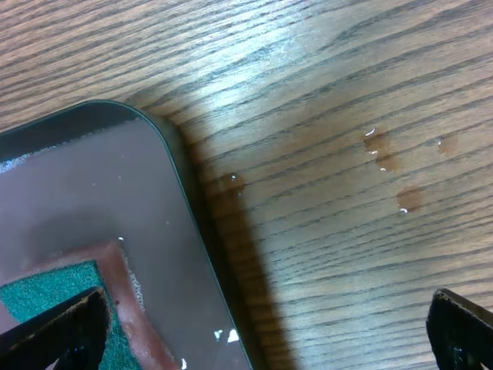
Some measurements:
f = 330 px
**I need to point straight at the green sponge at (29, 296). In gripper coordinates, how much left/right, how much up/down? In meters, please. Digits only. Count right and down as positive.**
(-0.119, 0.048)

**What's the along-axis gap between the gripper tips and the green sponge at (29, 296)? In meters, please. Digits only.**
0.054

